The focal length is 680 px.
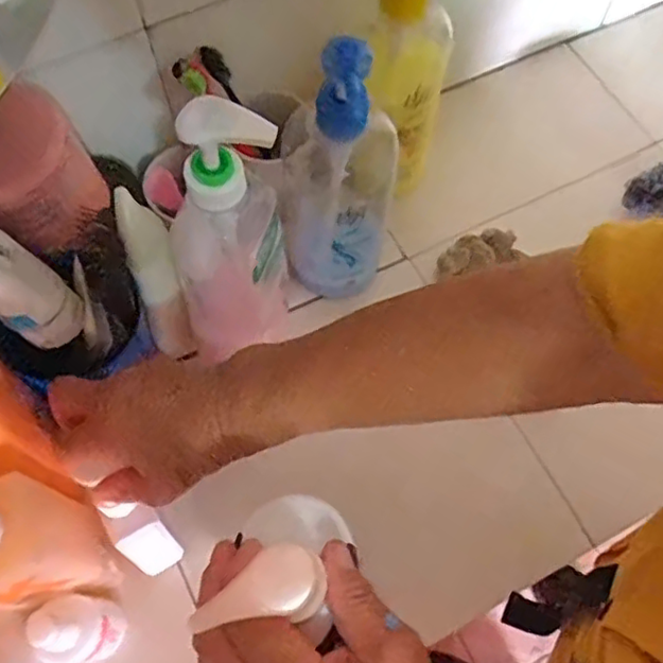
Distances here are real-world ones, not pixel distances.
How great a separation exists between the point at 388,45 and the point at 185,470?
1.176ft

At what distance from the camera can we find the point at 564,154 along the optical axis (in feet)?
2.360

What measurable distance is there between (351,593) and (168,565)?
255 mm

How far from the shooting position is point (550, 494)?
0.570 metres

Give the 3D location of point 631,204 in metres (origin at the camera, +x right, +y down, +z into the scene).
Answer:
(0.286, -0.121, 0.651)

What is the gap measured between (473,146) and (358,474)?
1.228 feet

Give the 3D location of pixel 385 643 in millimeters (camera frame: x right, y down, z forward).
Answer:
(24, 138, 303)

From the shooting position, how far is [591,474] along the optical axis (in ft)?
1.849

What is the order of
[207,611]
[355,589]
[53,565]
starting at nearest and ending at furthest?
1. [207,611]
2. [355,589]
3. [53,565]

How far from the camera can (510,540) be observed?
0.559 metres

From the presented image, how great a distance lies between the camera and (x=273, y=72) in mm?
599

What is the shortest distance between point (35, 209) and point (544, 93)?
51.5cm

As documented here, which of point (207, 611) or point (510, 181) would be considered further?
point (510, 181)

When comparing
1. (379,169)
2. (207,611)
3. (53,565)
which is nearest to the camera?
(207,611)

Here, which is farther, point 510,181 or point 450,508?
point 510,181

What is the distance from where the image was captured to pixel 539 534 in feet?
1.836

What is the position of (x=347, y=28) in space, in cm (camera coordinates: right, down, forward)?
(1.3, -25.4, 57.3)

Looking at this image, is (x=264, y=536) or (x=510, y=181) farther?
(x=510, y=181)

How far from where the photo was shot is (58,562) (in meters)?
0.420

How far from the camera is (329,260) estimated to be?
0.581 m

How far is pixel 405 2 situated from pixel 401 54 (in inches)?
1.71

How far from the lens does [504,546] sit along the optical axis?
55.7cm

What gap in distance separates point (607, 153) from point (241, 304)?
43.4cm
